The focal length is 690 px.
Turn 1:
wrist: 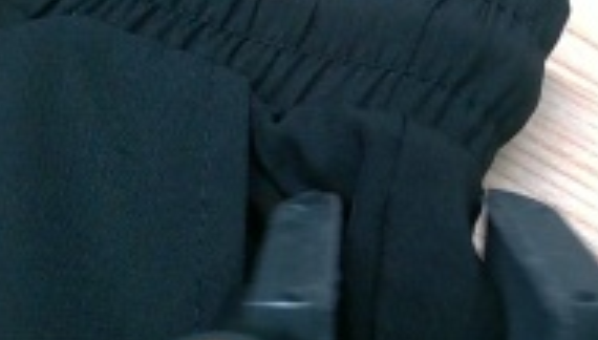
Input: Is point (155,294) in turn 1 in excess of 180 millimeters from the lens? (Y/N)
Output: N
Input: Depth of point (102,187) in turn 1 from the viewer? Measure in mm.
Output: It's 107 millimeters away.
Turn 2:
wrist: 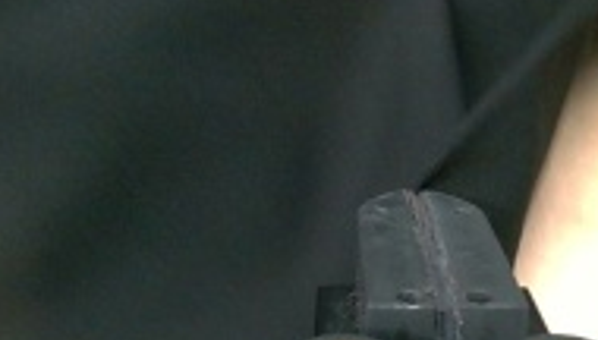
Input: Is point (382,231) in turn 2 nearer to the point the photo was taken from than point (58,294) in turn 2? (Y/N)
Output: Y
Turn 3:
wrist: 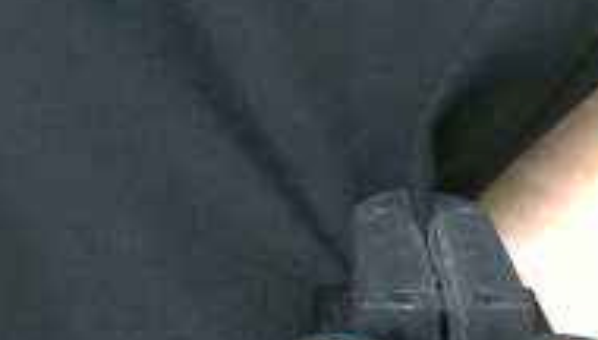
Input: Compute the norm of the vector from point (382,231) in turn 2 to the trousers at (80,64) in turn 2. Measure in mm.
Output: Somewhere around 111 millimeters.
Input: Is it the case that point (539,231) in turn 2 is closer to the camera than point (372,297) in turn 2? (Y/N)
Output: N
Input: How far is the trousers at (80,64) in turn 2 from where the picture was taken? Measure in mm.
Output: Its depth is about 178 millimeters.
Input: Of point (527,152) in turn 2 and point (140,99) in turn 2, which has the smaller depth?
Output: Point (527,152) in turn 2 is closer to the camera.
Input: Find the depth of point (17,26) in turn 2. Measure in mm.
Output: It's roughly 184 millimeters from the lens.
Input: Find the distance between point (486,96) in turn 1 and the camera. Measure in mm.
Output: That's 118 millimeters.
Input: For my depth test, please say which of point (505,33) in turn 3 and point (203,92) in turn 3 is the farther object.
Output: Farther: point (203,92) in turn 3
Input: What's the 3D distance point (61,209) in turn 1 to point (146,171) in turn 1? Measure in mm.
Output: Roughly 14 millimeters in a straight line.
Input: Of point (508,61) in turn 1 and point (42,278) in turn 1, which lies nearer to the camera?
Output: Point (42,278) in turn 1 is closer.
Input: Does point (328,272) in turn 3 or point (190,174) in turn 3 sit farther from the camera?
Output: point (190,174) in turn 3
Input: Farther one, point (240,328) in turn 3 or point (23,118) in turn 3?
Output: It would be point (23,118) in turn 3.
